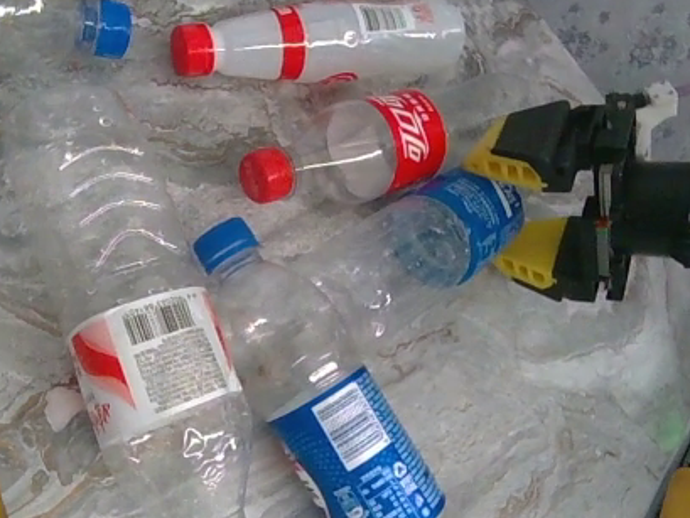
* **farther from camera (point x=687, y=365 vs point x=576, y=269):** Point x=687, y=365
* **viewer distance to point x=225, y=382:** 274 millimetres
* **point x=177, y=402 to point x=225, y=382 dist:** 23 millimetres
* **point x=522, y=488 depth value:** 417 millimetres
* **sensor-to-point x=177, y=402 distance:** 260 millimetres
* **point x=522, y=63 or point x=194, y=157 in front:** Point x=194, y=157
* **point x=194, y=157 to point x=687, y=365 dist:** 445 millimetres
